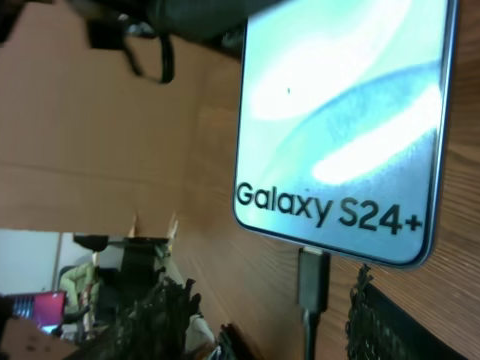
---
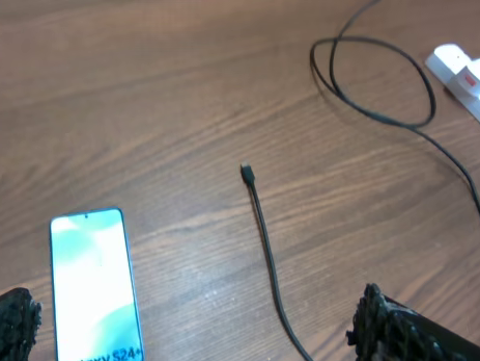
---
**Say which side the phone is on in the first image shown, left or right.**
Right.

